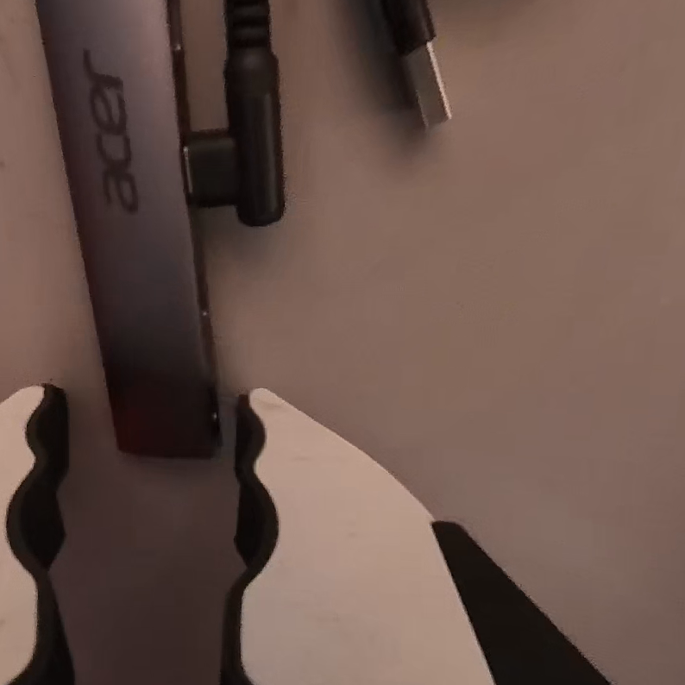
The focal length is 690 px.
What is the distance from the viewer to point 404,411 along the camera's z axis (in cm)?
15.6

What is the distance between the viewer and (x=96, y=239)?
0.12 meters

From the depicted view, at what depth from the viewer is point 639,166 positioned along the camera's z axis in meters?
0.15

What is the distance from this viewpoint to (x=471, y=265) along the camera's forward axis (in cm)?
14.7

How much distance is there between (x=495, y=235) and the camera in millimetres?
146

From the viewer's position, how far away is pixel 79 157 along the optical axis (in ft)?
0.36

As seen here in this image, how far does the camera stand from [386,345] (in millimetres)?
149
